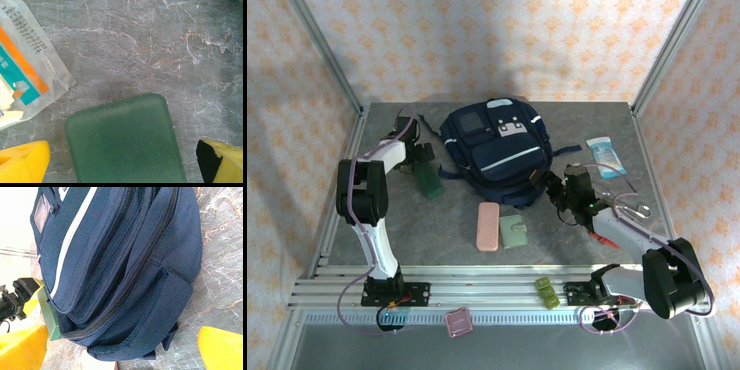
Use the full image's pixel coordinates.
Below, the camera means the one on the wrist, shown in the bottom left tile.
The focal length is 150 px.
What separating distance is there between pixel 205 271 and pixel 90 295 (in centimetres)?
13.9

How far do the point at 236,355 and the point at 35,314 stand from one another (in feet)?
2.189

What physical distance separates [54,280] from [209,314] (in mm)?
234

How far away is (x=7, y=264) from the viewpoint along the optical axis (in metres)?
0.724

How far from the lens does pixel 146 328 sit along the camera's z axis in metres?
0.137

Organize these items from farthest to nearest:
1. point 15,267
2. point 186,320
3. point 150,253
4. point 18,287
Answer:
point 15,267
point 18,287
point 186,320
point 150,253

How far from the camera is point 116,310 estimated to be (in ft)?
0.482

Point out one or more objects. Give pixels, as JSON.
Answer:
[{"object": "bag", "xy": [125, 263]}, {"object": "green case", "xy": [49, 316]}]

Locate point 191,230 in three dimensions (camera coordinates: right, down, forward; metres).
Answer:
(0.067, -0.046, 0.143)

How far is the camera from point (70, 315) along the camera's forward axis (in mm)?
247

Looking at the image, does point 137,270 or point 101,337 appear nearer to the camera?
point 137,270

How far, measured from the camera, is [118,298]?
13.8 centimetres

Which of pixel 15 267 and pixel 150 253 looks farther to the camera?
pixel 15 267

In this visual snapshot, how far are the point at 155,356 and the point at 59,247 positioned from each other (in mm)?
219

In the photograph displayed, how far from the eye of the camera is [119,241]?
15.7 centimetres

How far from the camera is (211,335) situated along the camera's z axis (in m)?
0.080

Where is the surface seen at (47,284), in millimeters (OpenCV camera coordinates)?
(-141, 13, 276)

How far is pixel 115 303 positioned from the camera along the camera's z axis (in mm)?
140
